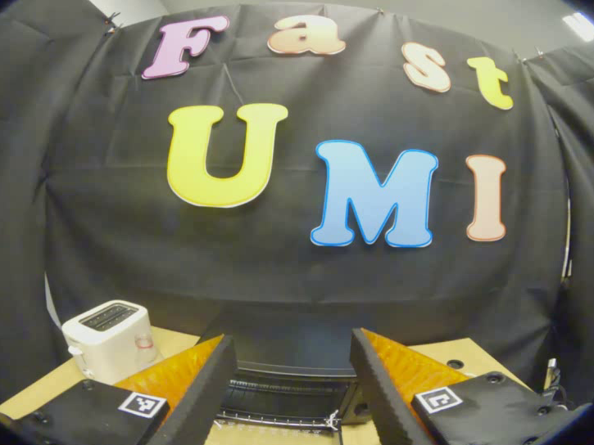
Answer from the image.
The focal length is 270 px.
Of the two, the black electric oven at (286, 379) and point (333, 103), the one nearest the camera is the black electric oven at (286, 379).
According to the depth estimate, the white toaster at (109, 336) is 0.38 m from the camera.
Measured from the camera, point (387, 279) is 0.69 m away.
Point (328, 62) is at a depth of 0.65 m.
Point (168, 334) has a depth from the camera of 0.68 m.
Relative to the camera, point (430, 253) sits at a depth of 0.68 m.
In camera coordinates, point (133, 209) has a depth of 0.66 m.
